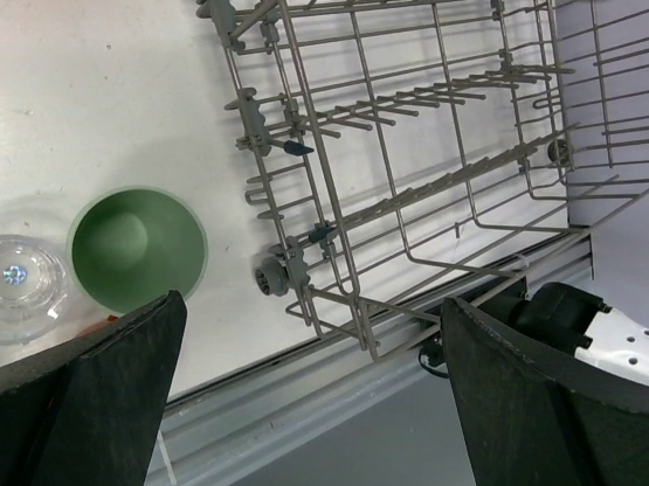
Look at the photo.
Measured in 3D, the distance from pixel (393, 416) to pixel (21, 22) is 502 mm.
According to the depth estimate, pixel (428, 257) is 539 mm from the camera.
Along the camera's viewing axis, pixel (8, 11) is 308 mm out.
